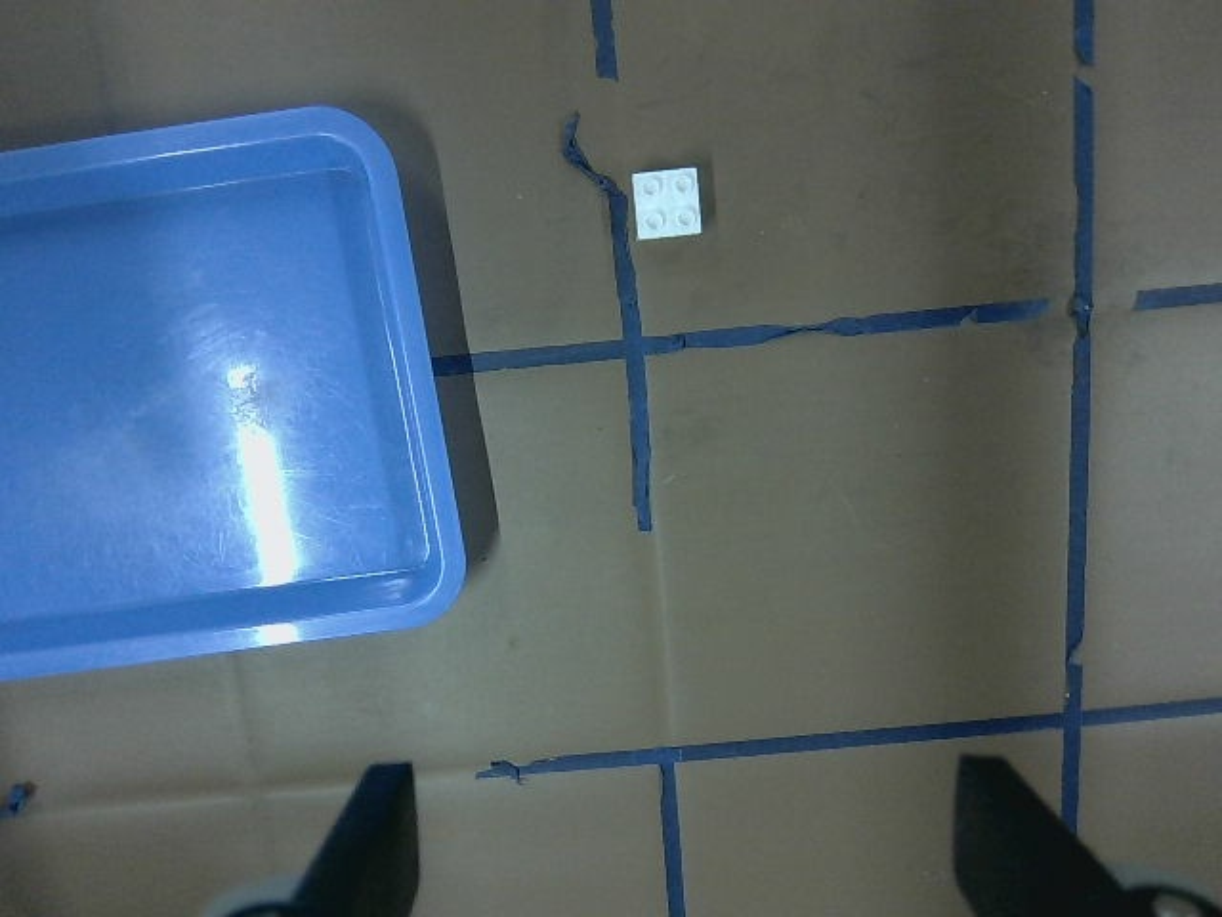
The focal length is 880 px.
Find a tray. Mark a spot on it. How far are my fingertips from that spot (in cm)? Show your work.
Where the fingertips would meet: pixel (682, 784), depth ≈ 16.0 cm
Tray: pixel (424, 384), depth ≈ 43.9 cm
Ahead = object depth - fingertip depth = 43.9 - 16.0 = 27.9 cm
Right of the fingertips ≈ -10.9 cm
Down from the fingertips ≈ -9.4 cm
Distance = √(ahead² + right² + down²) = √(27.9² + (-10.9)² + (-9.4)²) = 31.4 cm
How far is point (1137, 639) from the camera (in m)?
0.506
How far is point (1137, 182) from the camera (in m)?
0.453
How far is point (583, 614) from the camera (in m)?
0.500
